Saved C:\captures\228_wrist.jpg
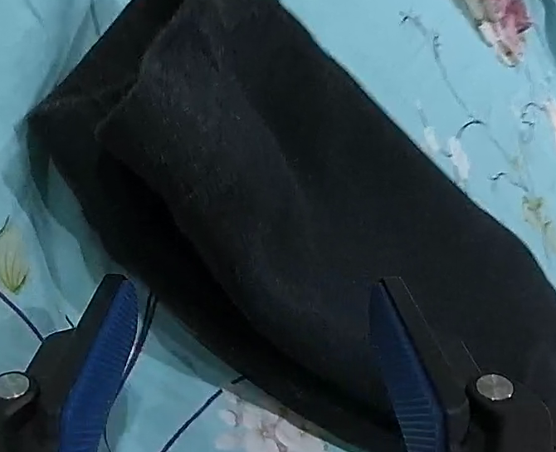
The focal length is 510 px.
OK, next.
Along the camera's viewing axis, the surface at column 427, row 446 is 0.080 m out.
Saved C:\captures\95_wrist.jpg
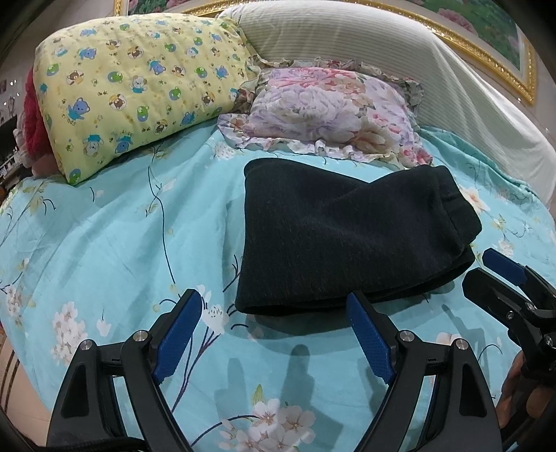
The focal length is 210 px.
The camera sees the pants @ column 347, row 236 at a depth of 0.143 m.
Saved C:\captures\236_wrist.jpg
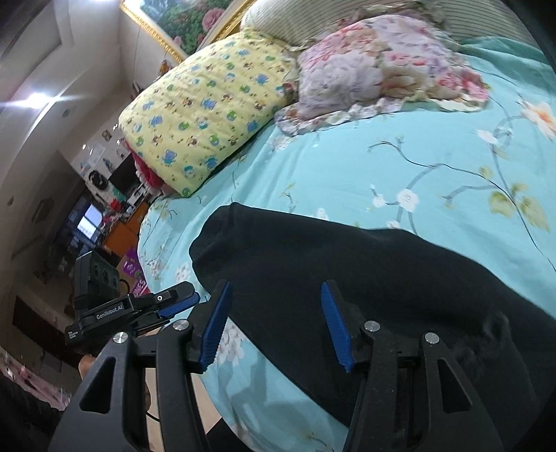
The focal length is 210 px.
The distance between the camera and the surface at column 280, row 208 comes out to 0.329 m.
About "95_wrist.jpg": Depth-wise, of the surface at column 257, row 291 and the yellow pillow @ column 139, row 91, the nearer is the surface at column 257, row 291.
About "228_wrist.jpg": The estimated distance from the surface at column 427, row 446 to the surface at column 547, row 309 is 0.288 m.
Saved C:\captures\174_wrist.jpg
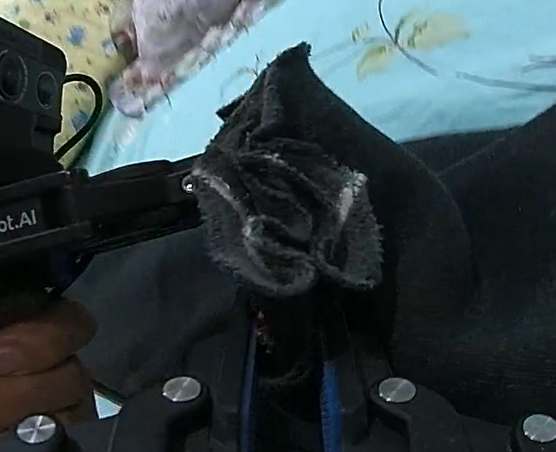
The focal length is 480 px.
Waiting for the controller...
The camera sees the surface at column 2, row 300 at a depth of 0.140 m.
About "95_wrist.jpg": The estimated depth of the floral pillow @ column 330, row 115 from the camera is 0.362 m.
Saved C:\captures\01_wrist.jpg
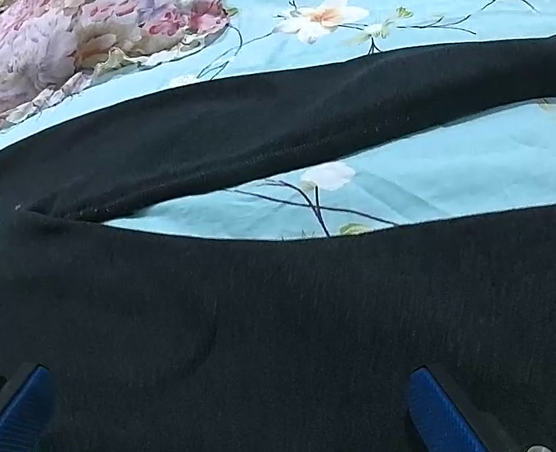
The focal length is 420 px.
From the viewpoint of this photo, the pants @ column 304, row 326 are 0.166 m away.
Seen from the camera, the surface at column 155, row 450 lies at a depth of 0.148 m.
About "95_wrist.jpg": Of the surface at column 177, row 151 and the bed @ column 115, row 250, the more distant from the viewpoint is the surface at column 177, row 151.
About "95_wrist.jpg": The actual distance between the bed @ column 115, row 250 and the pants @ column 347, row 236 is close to 0.225 m.
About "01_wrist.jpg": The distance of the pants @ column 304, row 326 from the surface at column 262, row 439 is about 0.048 m.
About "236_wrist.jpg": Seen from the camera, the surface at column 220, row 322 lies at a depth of 0.094 m.
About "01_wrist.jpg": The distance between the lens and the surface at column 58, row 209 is 0.285 m.
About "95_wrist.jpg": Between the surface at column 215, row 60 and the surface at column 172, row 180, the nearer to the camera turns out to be the surface at column 172, row 180.
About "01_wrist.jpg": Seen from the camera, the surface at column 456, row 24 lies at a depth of 0.316 m.
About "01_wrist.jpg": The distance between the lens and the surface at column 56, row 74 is 0.510 m.
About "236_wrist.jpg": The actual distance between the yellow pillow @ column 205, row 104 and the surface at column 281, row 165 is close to 0.270 m.
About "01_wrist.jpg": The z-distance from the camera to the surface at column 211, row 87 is 0.350 m.
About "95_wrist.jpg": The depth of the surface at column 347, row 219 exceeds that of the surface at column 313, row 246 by 0.026 m.
